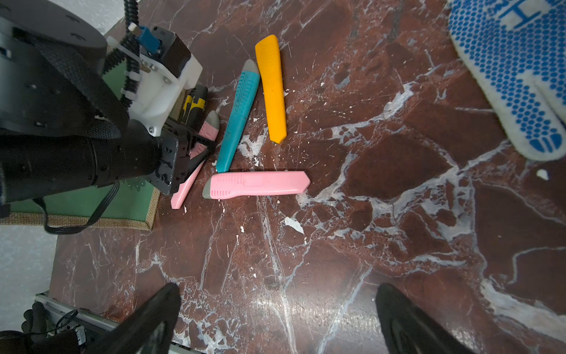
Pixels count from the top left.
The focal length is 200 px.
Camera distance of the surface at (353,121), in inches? 8.6 in
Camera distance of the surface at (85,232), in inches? 18.7 in
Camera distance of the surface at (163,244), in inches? 13.1 in
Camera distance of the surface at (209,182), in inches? 11.2 in
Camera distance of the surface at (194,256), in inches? 11.7 in
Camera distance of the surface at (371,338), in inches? 7.1 in
